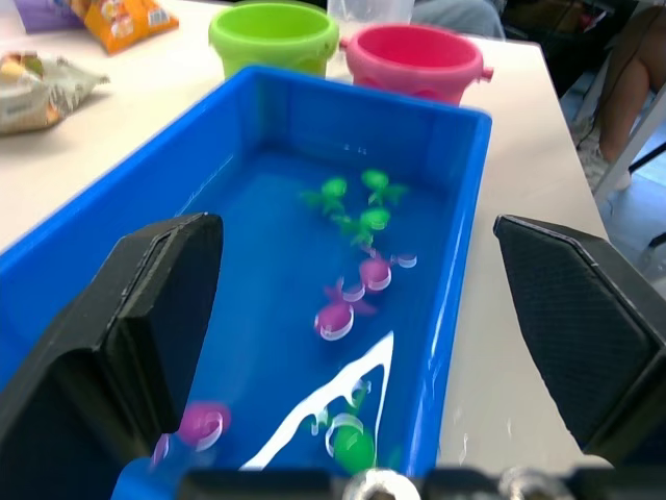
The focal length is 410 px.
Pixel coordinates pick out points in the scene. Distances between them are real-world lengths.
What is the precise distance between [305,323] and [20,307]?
14.1cm

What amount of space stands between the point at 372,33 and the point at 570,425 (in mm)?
382

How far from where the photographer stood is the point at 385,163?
1.075 ft

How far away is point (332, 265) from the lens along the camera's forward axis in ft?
0.886

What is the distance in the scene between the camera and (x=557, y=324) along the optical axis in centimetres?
7.5

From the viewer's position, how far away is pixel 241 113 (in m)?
0.321

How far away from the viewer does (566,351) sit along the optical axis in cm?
7.2

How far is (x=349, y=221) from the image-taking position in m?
0.293

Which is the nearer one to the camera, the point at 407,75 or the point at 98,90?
the point at 407,75

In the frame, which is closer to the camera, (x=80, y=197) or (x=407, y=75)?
(x=80, y=197)

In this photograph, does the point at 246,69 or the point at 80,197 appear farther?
the point at 246,69

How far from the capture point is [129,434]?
63 mm

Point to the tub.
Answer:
(458, 188)

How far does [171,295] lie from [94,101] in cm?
47.6

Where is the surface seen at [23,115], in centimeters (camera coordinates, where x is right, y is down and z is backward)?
(-28.6, -12.3, -37.6)

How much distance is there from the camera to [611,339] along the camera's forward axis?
62 mm

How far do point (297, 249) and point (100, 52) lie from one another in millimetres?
460

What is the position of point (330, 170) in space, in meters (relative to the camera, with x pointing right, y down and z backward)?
(-0.001, -0.066, -0.348)
